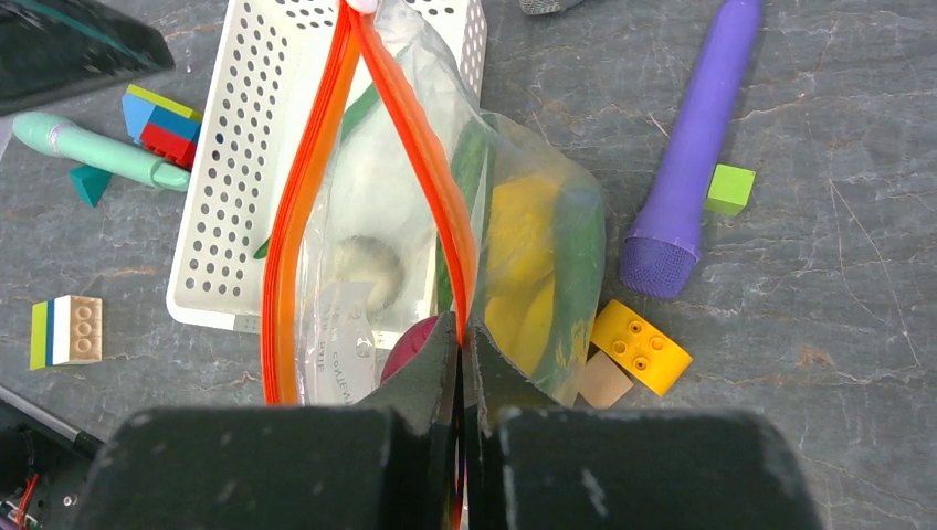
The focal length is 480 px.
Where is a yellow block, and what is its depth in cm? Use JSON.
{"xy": [629, 339], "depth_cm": 30.2}
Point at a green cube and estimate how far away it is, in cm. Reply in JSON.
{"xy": [733, 179], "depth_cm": 31.3}
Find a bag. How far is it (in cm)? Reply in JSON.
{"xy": [453, 214], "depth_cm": 13.7}
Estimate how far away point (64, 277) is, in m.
0.498
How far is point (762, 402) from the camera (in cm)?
30.8
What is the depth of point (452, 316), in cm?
14.0
